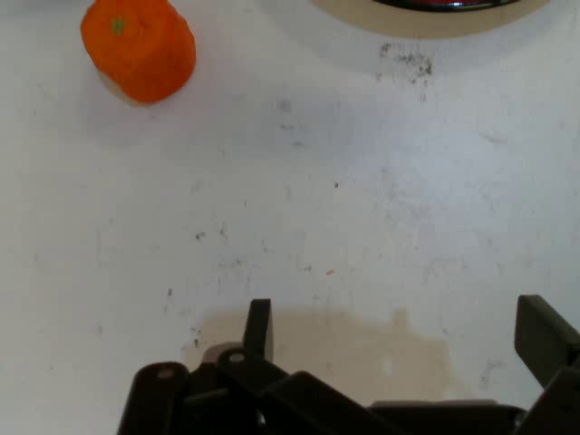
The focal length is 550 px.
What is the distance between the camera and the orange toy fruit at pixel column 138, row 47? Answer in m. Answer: 0.311 m.
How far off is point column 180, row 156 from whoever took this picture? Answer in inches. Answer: I'd say 14.2 in.
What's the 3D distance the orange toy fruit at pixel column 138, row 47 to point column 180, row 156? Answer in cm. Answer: approx 7.6 cm
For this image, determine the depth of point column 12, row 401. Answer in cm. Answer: Point column 12, row 401 sits about 37.1 cm away.
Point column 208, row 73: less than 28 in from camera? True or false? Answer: true
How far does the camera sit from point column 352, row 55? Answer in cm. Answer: Around 34.9 cm.
